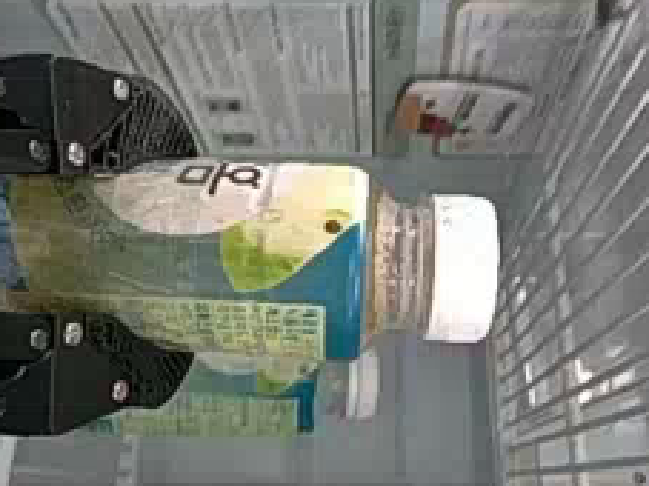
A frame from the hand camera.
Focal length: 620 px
How much is the distance from pixel column 61, row 47 to pixel column 152, row 227?
[1] 0.19m
[2] 0.38m
1

0.2m: is pixel column 427, row 121 farther than that from the camera?
[1] No
[2] Yes
2

Pixel column 84, row 301 — depth?
[1] 0.04m
[2] 0.08m
[3] 0.02m
[4] 0.16m
4

Estimate depth: pixel column 152, row 227.
[1] 0.04m
[2] 0.15m
[3] 0.30m
[4] 0.08m
2

Which is further off, pixel column 155, row 124 or pixel column 61, row 47?
[1] pixel column 61, row 47
[2] pixel column 155, row 124
1

depth check: pixel column 518, row 218 vs pixel column 367, row 1, which is farther
[1] pixel column 367, row 1
[2] pixel column 518, row 218
2

